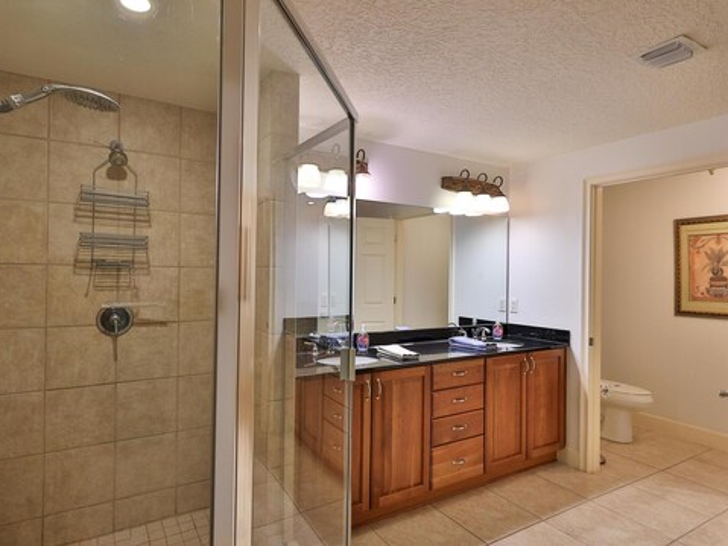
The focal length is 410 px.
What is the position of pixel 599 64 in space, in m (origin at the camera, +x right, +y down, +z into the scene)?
(1.02, -0.91, 1.84)

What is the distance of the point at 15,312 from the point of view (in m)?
1.64

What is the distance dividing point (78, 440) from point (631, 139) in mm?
3634

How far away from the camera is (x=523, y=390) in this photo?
2.89m

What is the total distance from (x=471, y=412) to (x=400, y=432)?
1.87 ft

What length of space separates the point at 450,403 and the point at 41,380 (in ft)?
7.00

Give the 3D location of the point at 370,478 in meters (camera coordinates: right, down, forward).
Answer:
(0.03, 1.12, 2.23)

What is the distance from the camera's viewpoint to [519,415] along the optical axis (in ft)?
9.45

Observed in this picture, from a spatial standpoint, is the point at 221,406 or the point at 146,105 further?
the point at 146,105

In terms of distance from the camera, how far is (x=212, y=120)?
1.00 meters

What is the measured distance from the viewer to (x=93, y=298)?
177 cm

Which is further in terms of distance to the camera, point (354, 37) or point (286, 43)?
point (354, 37)

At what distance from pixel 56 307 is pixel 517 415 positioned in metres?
2.78

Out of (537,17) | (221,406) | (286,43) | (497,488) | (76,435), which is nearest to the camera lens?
(221,406)

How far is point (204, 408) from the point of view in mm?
1197

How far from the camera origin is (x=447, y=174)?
10.7ft

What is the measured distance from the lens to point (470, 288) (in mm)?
3376

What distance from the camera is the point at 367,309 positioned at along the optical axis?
2.81 metres

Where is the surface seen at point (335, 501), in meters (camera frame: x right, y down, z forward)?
(-0.13, 0.98, 1.74)

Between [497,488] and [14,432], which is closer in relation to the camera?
[14,432]

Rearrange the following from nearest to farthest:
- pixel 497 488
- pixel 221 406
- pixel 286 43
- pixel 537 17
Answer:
pixel 221 406, pixel 286 43, pixel 537 17, pixel 497 488

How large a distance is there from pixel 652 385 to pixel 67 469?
4.41 metres

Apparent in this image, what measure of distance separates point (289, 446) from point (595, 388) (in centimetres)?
245
